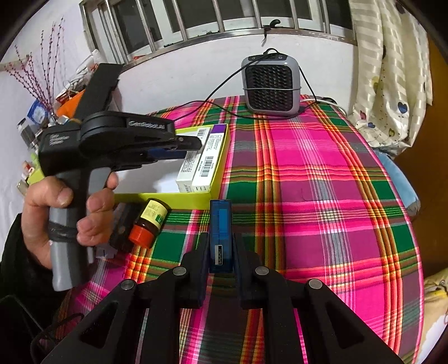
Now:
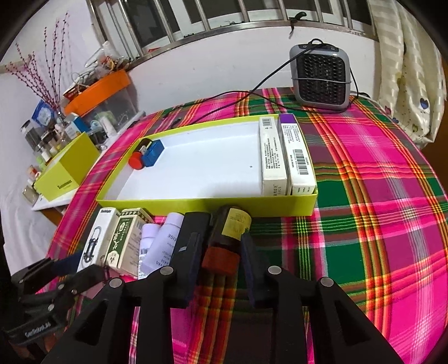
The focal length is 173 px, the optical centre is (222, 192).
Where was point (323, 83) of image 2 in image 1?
[270, 92]
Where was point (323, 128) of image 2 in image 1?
[261, 134]
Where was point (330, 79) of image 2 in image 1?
[276, 87]
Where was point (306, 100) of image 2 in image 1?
[255, 108]
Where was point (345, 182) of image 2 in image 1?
[259, 183]
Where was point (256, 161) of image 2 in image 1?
hidden
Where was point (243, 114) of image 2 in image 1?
[198, 123]
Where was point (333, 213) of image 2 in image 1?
[237, 209]
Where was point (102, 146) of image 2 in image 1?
hidden
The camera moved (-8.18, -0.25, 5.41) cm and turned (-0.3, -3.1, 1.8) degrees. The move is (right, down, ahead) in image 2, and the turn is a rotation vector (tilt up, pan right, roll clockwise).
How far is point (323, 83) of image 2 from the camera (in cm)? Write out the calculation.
Same point in image 1: (270, 92)
Lens distortion: too large to triangulate
Depth ≈ 23.1 cm
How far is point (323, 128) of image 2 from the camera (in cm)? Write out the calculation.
Same point in image 1: (261, 134)
Lens distortion: too large to triangulate
Depth ≈ 23.2 cm
